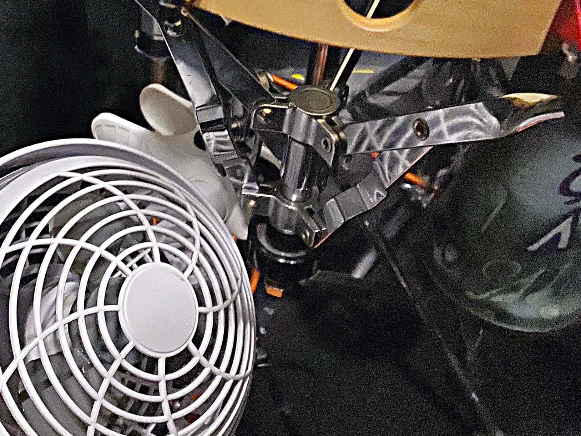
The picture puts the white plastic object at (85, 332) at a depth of 0.519 meters.
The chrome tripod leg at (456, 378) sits 0.790 meters from the camera.
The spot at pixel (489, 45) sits 0.467 meters from the camera.
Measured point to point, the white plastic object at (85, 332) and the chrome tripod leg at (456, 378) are 0.367 meters apart.
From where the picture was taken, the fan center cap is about 0.535 meters away.
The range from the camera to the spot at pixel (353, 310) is 0.828 meters.
